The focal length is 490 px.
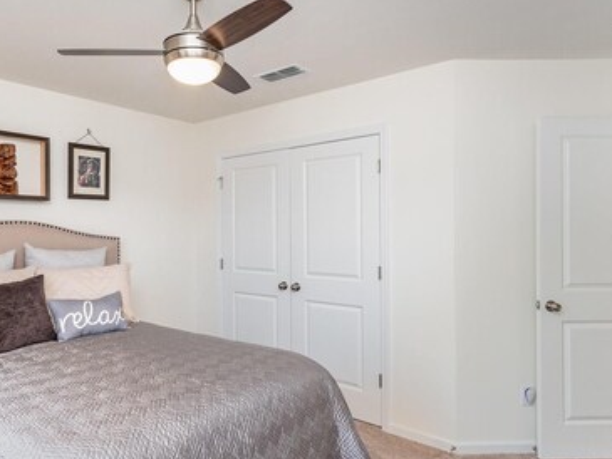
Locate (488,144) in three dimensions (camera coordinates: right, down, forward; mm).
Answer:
(1086, -516, 3171)

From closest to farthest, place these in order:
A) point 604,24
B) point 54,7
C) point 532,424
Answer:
point 54,7 → point 604,24 → point 532,424

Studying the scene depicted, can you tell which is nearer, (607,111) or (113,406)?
(113,406)

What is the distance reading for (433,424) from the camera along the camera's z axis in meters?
3.20

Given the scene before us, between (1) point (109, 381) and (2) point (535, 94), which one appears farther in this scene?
(2) point (535, 94)

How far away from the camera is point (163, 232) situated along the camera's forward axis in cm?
413

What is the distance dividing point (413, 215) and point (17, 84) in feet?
9.20

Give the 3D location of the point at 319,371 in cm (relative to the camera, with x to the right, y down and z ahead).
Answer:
(5, 66, 228)

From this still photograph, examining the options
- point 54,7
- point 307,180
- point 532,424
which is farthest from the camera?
point 307,180

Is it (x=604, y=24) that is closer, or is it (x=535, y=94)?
(x=604, y=24)

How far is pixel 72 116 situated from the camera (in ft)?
11.2

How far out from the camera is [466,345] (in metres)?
3.14

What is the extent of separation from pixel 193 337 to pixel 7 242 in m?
1.43

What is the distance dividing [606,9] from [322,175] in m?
1.84

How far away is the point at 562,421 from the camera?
3108 mm

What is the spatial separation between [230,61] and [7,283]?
5.90 feet

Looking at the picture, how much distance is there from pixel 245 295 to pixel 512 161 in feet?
7.30

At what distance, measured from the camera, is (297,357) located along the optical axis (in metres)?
2.37

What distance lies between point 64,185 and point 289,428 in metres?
2.48

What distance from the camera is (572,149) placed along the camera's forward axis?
3124 mm

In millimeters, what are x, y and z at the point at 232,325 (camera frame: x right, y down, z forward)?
(-666, 847, 4200)

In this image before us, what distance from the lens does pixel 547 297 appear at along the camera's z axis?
3.13 m

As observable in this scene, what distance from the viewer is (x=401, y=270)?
132 inches
